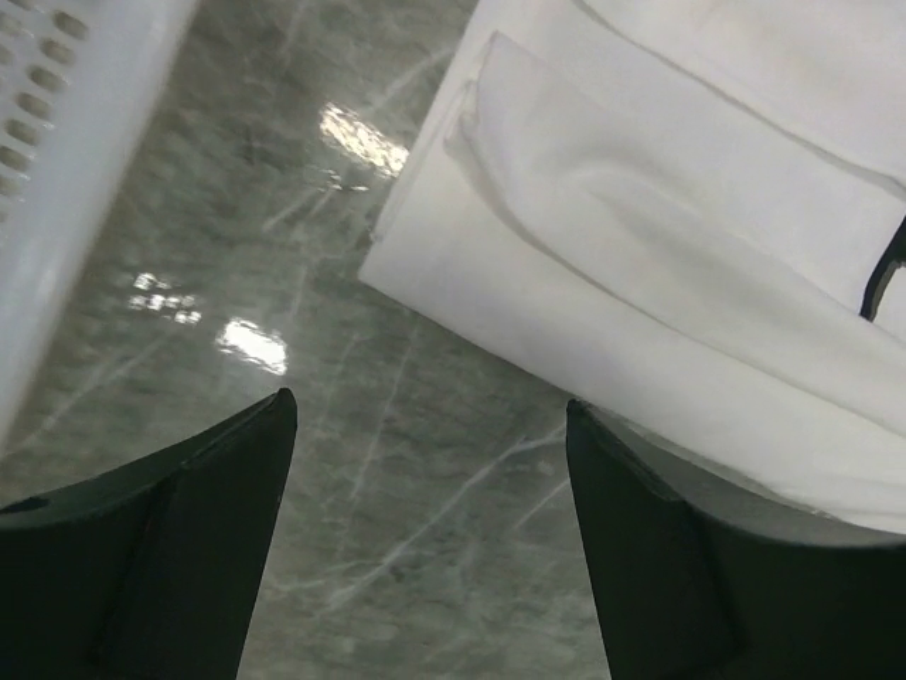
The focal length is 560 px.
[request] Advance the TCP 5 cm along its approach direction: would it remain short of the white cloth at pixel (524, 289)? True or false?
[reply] True.
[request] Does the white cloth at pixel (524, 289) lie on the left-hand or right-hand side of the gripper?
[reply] Right.
